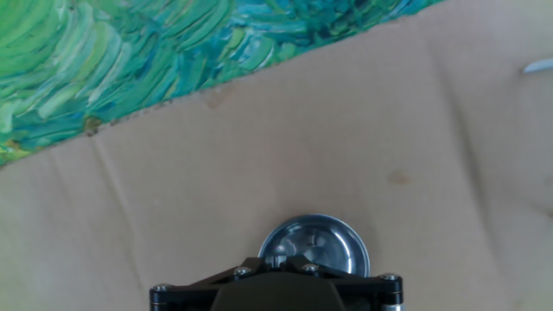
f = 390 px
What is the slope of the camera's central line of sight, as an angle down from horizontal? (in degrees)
87 deg
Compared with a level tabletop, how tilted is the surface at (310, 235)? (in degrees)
8 deg
